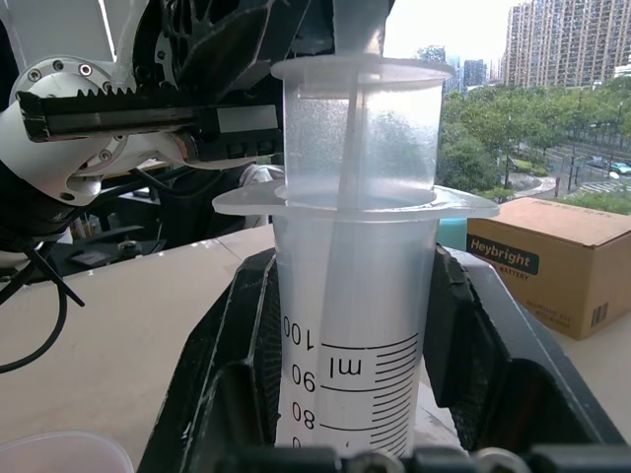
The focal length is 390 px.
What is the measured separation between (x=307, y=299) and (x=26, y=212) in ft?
0.610

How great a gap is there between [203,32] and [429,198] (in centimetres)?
6.5

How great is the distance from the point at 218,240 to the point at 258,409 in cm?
64.4

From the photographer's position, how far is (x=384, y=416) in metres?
0.085

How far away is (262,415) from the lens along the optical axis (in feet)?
0.214

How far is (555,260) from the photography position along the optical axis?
31.3 cm

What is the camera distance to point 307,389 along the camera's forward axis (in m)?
0.085

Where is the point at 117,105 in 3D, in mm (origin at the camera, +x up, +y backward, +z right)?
(32, -94, -47)

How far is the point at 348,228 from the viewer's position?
0.072 meters

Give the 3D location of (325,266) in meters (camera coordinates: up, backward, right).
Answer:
(-0.006, -0.075, 0.003)

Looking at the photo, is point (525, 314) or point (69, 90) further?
point (69, 90)

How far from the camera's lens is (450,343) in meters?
0.072

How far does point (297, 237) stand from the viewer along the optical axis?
77mm

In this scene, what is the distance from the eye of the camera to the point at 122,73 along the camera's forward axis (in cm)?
17.1

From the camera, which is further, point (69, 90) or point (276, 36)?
point (69, 90)

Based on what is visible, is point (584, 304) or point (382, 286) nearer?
point (382, 286)

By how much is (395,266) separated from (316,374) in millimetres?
29
